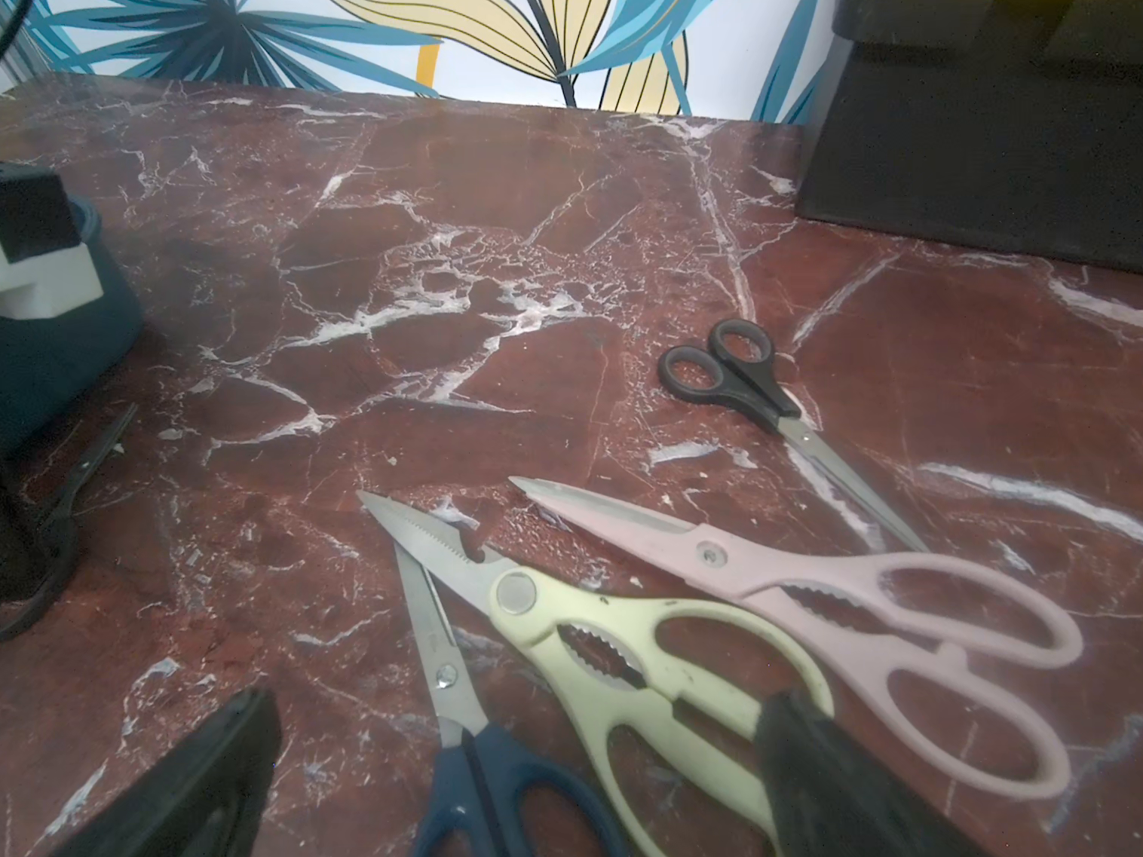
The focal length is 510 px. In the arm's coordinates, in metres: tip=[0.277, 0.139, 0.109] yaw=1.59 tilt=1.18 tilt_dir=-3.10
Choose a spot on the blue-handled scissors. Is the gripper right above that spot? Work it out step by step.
Blue-handled scissors: pixel (488, 768)
Going straight down, the gripper lands at: (527, 790)
Gap right in the picture ≈ -0.013 m
Gap up in the picture ≈ 0.005 m
Picture right, in the arm's axes = (cos(yaw), sin(yaw)) = (cos(1.59), sin(1.59)) = (-0.019, 1.000)
Picture up, in the arm's axes = (-sin(yaw), cos(yaw)) = (-1.000, -0.019)
Move = gap right × picture right + gap up × picture up = -0.013 × (-0.019, 1.000) + 0.005 × (-1.000, -0.019) = (-0.005, -0.013) m
New position = tip + move = (0.277, 0.139) + (-0.005, -0.013) = (0.272, 0.126) m
Length of the move = √((-0.005)² + (-0.013)²) = 0.014 m
Lined up (within 0.02 m)? 0.014 < 0.02, so yes
